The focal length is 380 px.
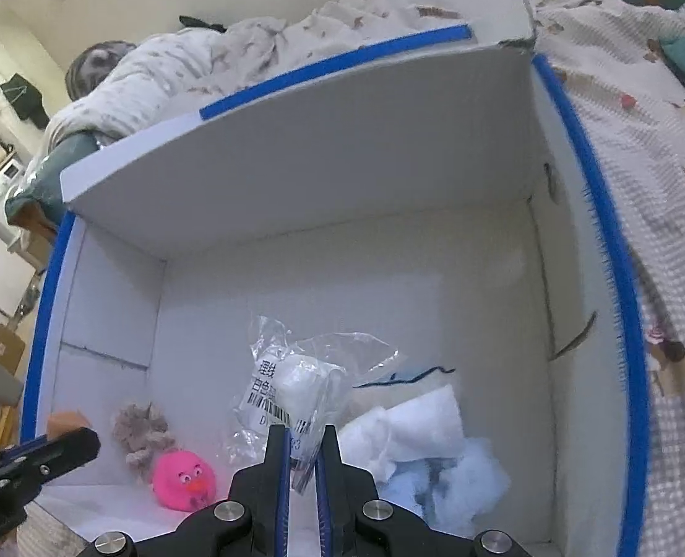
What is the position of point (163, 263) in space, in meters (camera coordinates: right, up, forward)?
(-0.174, 0.020, 0.346)

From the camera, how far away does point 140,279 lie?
316 mm

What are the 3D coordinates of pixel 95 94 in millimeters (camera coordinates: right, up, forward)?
(-506, 425, 627)

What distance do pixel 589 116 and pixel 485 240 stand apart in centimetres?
29.0

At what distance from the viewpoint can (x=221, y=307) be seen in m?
0.297

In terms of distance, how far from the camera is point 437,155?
0.212 meters

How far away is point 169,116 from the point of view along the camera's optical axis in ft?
2.284

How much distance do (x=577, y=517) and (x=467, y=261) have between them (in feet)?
0.530

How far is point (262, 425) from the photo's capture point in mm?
128

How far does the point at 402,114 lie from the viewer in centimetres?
18.6

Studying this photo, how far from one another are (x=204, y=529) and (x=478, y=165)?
223 millimetres

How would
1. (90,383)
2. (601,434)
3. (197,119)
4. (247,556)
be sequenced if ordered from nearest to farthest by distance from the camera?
(247,556) → (601,434) → (90,383) → (197,119)

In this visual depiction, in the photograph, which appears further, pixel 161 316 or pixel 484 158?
pixel 161 316

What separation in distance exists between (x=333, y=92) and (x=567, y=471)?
0.721 ft

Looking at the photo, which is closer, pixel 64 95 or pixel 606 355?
pixel 606 355

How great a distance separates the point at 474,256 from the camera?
234 millimetres

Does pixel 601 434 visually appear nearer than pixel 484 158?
Yes

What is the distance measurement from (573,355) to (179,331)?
29.6 centimetres

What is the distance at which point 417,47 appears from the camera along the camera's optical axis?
1.124 feet

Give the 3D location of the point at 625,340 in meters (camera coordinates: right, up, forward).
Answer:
(0.084, -0.014, 0.089)

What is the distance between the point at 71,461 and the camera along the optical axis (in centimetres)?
13.8

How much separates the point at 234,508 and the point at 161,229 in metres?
0.272

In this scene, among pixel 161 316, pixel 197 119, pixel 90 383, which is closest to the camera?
pixel 90 383
